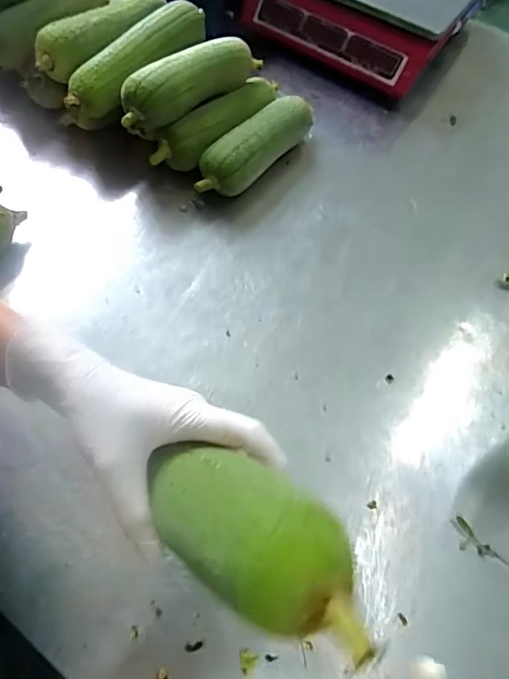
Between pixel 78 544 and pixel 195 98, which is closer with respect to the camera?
pixel 78 544

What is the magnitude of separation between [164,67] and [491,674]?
0.65 meters

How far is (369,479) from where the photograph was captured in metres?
0.48

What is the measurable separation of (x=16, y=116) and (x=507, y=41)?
79.7cm

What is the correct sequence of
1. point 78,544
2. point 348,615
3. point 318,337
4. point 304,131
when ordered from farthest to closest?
1. point 304,131
2. point 318,337
3. point 78,544
4. point 348,615

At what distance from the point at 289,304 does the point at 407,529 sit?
24.2 cm

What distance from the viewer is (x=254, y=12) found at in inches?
30.21

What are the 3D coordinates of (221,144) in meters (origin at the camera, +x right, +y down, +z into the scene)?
(-0.047, -0.238, 0.583)

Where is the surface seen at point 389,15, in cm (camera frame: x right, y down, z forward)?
(17.4, -44.2, 67.0)

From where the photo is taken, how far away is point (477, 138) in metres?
0.72

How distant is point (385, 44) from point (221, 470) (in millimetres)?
683

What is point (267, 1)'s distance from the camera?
0.74 m

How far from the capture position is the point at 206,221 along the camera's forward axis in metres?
0.61

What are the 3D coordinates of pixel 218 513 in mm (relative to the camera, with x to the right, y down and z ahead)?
(-19, 75, 227)

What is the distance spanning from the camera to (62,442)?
45.9cm

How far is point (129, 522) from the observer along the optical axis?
0.883 ft

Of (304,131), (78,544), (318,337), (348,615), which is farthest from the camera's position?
(304,131)

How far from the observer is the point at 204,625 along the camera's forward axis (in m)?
0.40

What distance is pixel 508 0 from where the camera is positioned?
7.263 feet

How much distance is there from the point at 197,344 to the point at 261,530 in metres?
0.34

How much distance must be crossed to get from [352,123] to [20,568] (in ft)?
2.25

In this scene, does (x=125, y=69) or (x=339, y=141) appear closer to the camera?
(x=125, y=69)

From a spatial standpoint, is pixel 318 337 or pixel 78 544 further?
pixel 318 337
